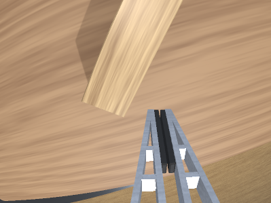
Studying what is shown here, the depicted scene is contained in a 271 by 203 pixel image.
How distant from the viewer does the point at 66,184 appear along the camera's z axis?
26.8 centimetres

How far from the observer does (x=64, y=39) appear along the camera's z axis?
17.3 centimetres

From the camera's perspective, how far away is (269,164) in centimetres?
128.9

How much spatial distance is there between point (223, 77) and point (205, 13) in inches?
2.58

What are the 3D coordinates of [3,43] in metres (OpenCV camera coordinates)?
(-0.128, -0.054, 0.172)

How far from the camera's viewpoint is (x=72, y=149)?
235mm

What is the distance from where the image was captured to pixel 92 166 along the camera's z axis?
0.25m

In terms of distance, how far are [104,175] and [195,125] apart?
0.422 feet

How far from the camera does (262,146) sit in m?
1.19

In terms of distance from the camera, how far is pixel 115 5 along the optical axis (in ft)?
0.53

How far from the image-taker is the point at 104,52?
14.7 centimetres

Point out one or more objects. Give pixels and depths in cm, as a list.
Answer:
- block [131, 43]: 14.4 cm

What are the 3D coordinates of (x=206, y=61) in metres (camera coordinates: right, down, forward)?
(0.065, -0.037, 0.185)
